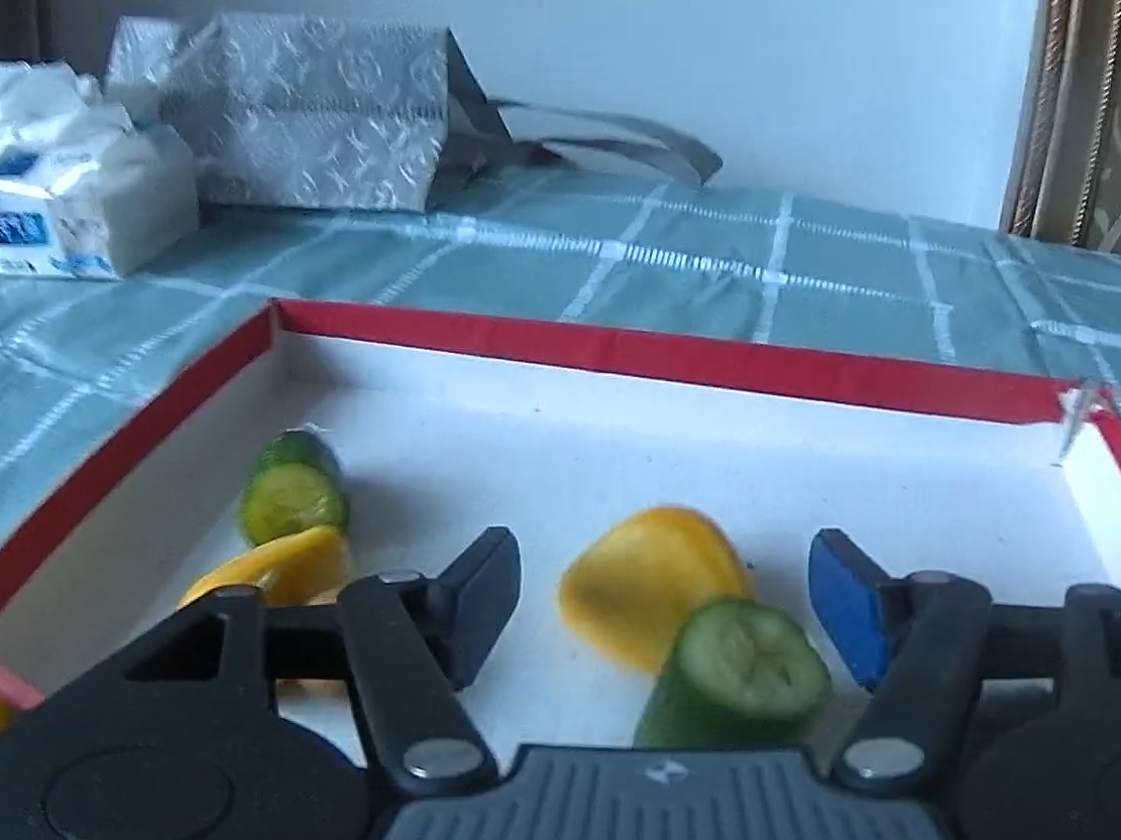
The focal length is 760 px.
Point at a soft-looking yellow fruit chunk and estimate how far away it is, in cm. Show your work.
Pixel: (665, 562)
Edges: (587, 639), (720, 529)
Size in pixels = √((720 − 587)² + (639 − 529)²) = 173 px
Real size ≈ 4.3 cm
Distance = focal length × real size / size in pixels = 760 × 4.3 / 173 = 18.9 cm
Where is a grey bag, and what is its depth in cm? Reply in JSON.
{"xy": [295, 111], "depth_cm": 43.6}
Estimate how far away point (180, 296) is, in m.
0.34
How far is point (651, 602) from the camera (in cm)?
17.1
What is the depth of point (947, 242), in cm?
49.5
